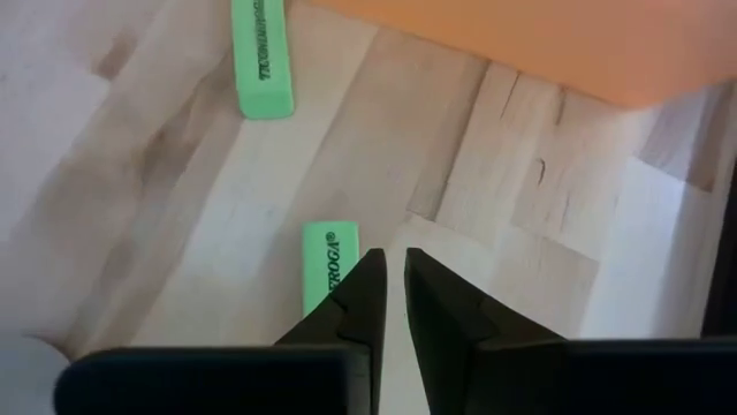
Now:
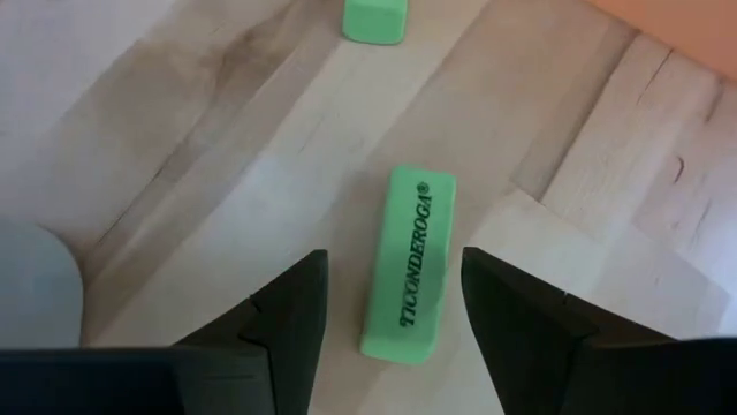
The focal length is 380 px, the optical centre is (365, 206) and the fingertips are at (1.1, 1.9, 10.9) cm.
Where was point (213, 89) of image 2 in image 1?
[140, 186]
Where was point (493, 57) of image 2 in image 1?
[374, 109]
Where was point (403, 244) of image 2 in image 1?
[322, 288]
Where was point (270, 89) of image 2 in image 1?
[188, 177]
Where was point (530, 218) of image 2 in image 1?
[428, 237]
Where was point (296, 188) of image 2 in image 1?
[227, 259]
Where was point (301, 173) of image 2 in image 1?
[229, 245]
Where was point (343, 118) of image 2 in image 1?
[256, 189]
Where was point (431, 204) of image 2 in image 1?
[339, 248]
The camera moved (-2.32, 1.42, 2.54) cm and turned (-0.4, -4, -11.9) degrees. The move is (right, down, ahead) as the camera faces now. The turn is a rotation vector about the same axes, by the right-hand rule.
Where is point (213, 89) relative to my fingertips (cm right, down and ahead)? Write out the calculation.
Match in image 1: (140, 186)
Lens distortion: small
Corrected for the turn = (140, 186) rotated by (0.4, 4, 11.9) degrees = (183, 143)
Shift in y = 143 - 89 = 54 px
Pixels from centre = 143 - 206 = -63 px
Depth = (focal length * move down - pixels from centre * move ahead) / shift = (380 * 1.42 - (-63) * 2.54) / 54 = (539.6 - (-160.02)) / 54 = 699.62 / 54 = 13.0 cm
Right of the camera = (x - centre x) * depth / focal length = (213 - 365) * 13.0 / 380 = -5.2 cm
Down from the camera = (y - centre y) * depth / focal length = (89 - 206) * 13.0 / 380 = -4.0 cm
From the fingertips = (right, down, depth) - fingertips = (-5.2, -4.0, 13.0) - (1.1, 1.9, 10.9) = (-6.3, -5.9, 2.1) cm
Would the fingertips close on that exact spot? no
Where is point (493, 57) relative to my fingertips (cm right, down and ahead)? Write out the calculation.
Match in image 1: (374, 109)
Lens distortion: small
Corrected for the turn = (374, 109) rotated by (0.4, 4, 11.9) degrees = (421, 112)
Shift in x = 421 - 493 = -72 px
Pixels from centre = 421 - 365 = 56 px
Depth = (focal length * move right - pixels from centre * move ahead) / shift = (380 * (-2.32) - 56 * 2.54) / (-72) = (-881.6 - 142.24) / (-72) = -1023.84 / (-72) = 14.2 cm
Right of the camera = (x - centre x) * depth / focal length = (493 - 365) * 14.2 / 380 = 4.8 cm
Down from the camera = (y - centre y) * depth / focal length = (57 - 206) * 14.2 / 380 = -5.6 cm
From the fingertips = (right, down, depth) - fingertips = (4.8, -5.6, 14.2) - (1.1, 1.9, 10.9) = (3.7, -7.5, 3.3) cm
Would the fingertips close on that exact spot? no
